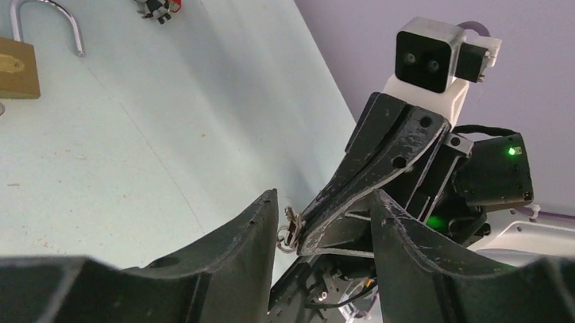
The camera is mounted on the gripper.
- the brass padlock at pixel (13, 71) sideways distance from gripper (centimeters; positive means right): -26.7
- the brass padlock at pixel (13, 71) forward separation from the gripper tips along the gripper's pointing direction (centimeters): 16.0
